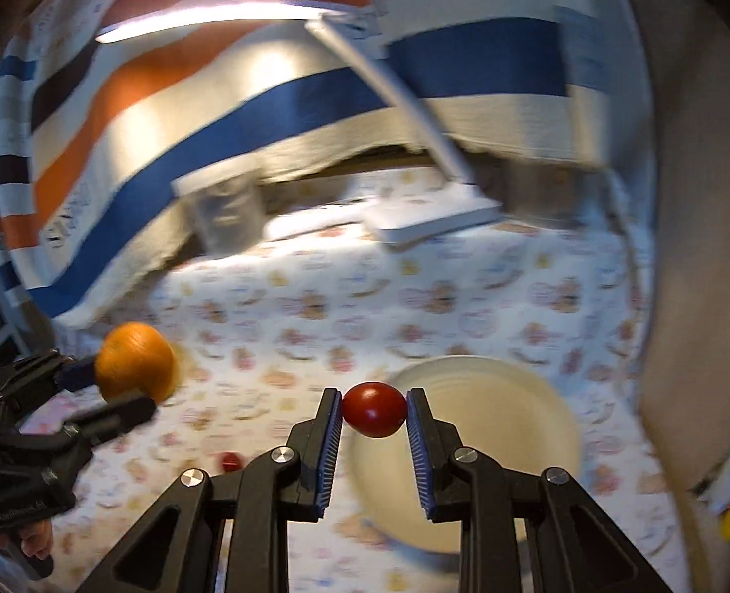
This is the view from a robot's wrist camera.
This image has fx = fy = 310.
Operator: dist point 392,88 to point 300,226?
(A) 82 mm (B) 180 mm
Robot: (B)
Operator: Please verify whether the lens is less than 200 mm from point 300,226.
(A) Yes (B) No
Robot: (B)
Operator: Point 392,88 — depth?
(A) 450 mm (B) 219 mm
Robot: (B)
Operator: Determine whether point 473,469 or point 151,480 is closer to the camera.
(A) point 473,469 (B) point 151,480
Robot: (A)
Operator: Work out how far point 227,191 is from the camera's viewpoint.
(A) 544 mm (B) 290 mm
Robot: (B)
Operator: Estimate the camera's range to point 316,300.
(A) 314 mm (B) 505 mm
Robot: (A)
